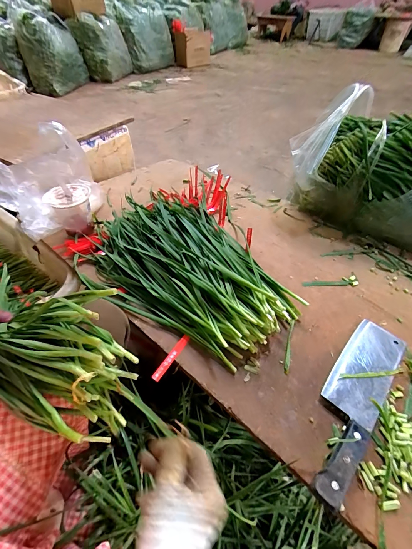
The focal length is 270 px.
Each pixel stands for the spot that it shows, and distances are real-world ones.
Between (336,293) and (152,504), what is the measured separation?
426 millimetres

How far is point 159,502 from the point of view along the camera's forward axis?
0.231 metres

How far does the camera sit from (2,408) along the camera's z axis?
0.317 m

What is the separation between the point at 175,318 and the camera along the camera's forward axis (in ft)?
1.443

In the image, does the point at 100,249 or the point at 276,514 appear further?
the point at 100,249

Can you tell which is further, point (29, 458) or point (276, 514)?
point (276, 514)

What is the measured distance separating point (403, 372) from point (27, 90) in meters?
1.581

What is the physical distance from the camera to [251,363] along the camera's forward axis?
401 mm

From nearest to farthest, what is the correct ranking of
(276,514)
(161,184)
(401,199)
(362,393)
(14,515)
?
(14,515)
(362,393)
(276,514)
(401,199)
(161,184)

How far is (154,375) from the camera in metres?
0.386

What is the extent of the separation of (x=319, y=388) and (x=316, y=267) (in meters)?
0.247

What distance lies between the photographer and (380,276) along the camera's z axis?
535 millimetres

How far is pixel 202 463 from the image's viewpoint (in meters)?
0.268

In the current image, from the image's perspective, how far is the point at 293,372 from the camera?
1.291ft

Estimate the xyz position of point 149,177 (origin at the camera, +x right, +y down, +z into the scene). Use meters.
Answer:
(-0.169, -0.291, 0.821)

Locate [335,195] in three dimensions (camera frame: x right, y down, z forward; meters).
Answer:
(0.289, -0.175, 0.609)

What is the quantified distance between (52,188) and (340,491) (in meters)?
0.666

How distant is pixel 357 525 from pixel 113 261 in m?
0.503

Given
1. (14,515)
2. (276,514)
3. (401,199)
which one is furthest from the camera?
(401,199)

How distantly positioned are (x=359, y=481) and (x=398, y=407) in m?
0.113

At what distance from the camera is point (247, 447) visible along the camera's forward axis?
0.502 metres

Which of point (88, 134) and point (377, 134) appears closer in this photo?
point (377, 134)

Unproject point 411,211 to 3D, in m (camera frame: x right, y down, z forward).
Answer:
(0.413, -0.127, 0.550)
